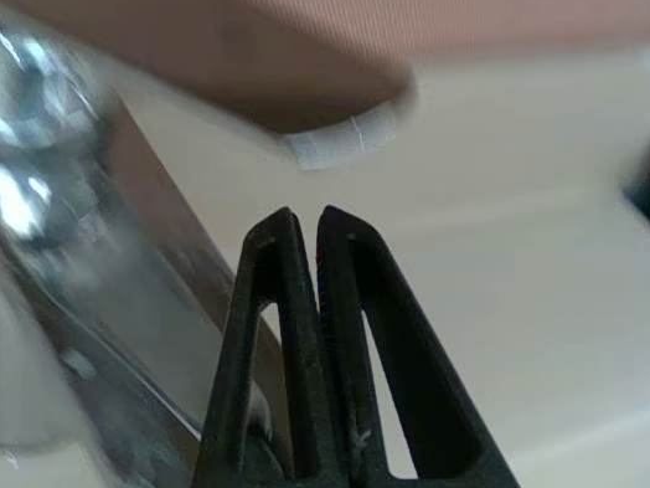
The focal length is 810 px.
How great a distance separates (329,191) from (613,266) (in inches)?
5.89

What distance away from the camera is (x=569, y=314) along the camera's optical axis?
1.221 feet

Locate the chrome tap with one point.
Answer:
(39,224)

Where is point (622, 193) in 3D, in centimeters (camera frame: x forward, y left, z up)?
(45.2, -15.7, 2.7)

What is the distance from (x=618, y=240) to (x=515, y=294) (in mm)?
81

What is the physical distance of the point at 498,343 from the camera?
1.145 ft

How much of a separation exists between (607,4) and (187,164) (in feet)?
0.67

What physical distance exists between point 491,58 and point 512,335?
120mm

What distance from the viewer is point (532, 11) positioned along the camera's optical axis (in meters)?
0.36

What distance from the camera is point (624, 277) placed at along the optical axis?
40.1 centimetres

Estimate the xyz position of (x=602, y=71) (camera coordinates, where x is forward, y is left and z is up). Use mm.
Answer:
(384, -124, 78)

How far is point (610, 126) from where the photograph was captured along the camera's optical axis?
41.2 cm

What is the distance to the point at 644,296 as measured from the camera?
0.39 metres

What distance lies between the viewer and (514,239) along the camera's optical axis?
0.40 meters

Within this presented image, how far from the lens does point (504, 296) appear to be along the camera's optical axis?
371 millimetres
